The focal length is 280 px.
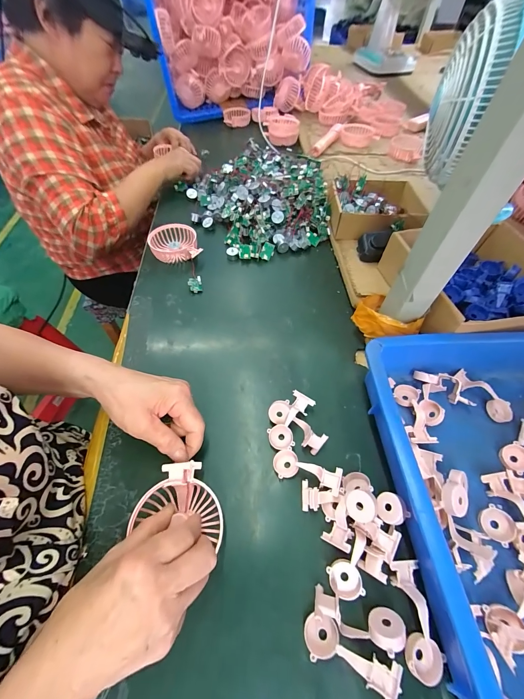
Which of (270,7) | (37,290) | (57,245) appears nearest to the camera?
(57,245)

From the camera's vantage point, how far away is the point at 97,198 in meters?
0.58

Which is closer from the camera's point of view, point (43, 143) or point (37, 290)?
point (43, 143)

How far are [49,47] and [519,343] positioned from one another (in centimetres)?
96.8

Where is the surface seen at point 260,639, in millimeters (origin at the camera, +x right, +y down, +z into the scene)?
(-1, 255, 248)

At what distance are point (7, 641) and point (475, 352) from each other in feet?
1.73

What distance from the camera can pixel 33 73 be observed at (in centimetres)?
54.6

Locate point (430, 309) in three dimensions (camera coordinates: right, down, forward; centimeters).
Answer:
(22.1, -5.3, 36.8)

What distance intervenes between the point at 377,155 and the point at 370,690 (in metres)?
0.98

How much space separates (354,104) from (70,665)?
118.8cm

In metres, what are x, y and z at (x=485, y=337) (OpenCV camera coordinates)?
(0.276, -0.015, 0.349)

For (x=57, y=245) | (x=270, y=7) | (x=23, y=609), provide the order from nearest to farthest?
(x=23, y=609) < (x=57, y=245) < (x=270, y=7)

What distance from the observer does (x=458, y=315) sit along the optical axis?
13.47 inches

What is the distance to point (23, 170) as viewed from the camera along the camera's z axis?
546 mm

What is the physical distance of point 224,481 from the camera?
32.2 centimetres

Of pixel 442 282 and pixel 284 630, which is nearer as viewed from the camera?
pixel 284 630

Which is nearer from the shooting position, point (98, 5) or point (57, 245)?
point (98, 5)

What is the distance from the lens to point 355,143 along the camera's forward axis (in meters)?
0.76

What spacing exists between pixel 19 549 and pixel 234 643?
20.0 cm

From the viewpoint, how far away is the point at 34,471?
24.2cm

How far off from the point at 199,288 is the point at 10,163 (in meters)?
0.47

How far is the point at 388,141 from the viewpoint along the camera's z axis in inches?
31.74

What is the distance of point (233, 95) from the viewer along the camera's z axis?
980 millimetres
